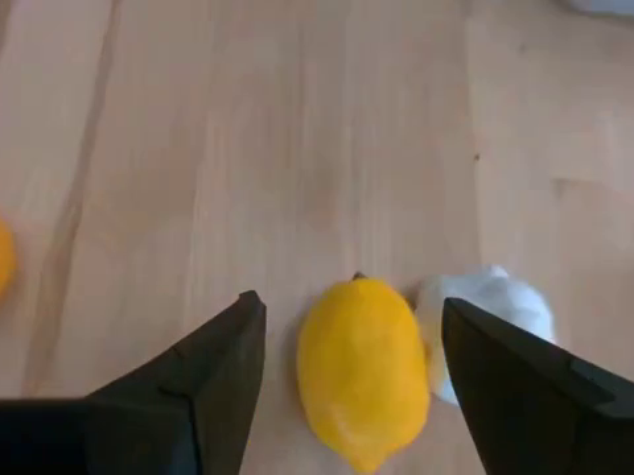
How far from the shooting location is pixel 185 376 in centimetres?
6.4

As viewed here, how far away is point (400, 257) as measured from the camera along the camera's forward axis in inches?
8.09

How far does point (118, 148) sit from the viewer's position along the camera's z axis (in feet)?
0.64

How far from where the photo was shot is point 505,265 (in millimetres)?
215

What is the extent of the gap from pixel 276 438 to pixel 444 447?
7.4 cm

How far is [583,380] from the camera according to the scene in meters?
0.07

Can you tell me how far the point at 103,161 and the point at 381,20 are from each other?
16.8cm

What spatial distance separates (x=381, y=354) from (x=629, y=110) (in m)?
0.23

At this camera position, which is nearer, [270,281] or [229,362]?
[229,362]

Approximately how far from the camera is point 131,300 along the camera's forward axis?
0.584 ft

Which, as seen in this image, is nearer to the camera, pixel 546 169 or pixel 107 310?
pixel 107 310

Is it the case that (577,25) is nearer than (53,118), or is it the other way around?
(53,118)

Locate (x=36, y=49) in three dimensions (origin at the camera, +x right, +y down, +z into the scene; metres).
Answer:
(-0.132, -0.089, 0.200)

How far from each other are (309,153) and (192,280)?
3.26 inches

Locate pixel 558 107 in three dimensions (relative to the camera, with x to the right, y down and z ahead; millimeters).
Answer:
(142, -77, 250)

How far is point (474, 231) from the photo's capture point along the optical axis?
0.22m

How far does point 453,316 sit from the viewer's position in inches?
3.89
